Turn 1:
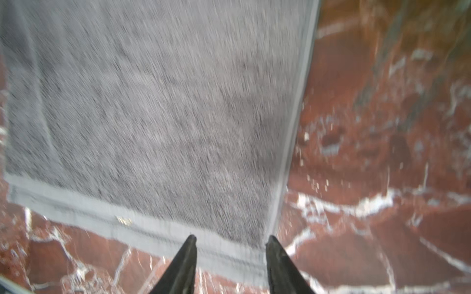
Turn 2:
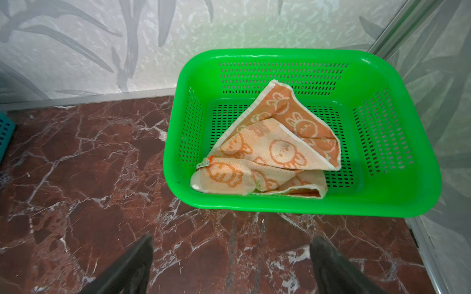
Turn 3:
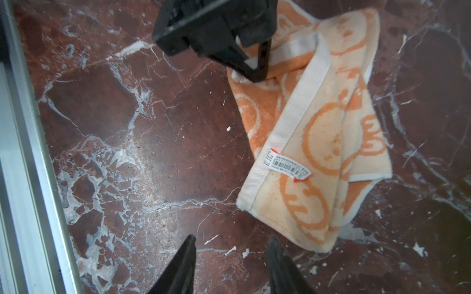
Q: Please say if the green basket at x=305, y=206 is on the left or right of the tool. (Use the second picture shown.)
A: The green basket at x=305, y=206? right.
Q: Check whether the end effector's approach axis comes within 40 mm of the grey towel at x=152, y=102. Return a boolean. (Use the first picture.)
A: false
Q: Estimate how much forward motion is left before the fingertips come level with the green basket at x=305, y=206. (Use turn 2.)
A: 95 mm in the pointing direction.
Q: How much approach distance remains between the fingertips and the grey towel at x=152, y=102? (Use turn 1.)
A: Approximately 120 mm.
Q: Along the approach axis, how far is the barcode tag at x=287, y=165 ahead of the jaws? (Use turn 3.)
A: 46 mm along the approach axis.
